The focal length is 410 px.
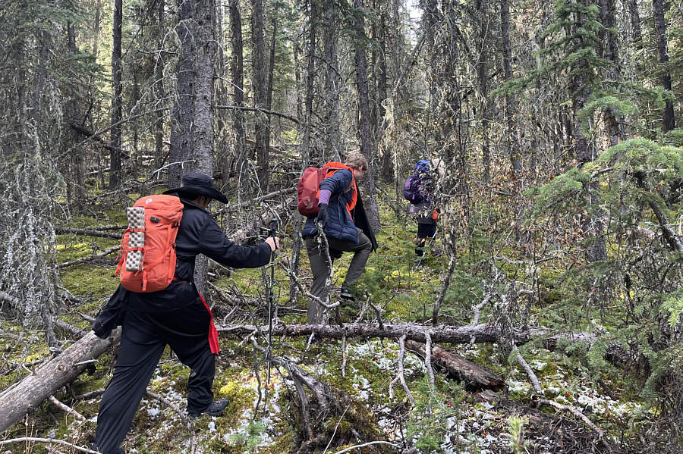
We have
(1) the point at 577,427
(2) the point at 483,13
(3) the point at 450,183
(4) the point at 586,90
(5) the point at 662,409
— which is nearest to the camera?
(5) the point at 662,409

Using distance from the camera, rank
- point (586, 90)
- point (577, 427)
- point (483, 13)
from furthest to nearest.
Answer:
point (483, 13) → point (586, 90) → point (577, 427)

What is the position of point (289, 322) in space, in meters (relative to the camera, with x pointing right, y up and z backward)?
(-0.75, -1.38, -5.86)

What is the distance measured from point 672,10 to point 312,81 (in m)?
16.4

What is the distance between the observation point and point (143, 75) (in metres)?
10.5

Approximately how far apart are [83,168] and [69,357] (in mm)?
7584

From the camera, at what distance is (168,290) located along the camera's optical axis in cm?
339

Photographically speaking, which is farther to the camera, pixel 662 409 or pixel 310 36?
pixel 310 36

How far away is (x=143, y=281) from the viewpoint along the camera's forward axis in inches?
125

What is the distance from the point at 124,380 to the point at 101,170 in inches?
437

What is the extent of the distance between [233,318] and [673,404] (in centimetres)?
488

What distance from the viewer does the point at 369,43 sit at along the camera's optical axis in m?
8.24

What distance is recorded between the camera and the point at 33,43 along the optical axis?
5797mm

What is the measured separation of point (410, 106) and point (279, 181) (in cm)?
500

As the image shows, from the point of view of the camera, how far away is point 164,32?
7027 millimetres

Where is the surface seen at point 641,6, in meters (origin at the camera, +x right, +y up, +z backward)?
(14.31, 10.53, -19.34)

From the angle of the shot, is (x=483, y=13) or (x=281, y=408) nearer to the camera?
(x=281, y=408)

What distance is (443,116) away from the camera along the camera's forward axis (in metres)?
5.88

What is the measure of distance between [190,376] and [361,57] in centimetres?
777

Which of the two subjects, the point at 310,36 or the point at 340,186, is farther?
the point at 310,36

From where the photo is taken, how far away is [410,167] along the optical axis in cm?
1086

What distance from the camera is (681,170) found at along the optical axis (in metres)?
2.37

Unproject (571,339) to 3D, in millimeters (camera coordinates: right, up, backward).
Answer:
(2184, -1065, -3848)
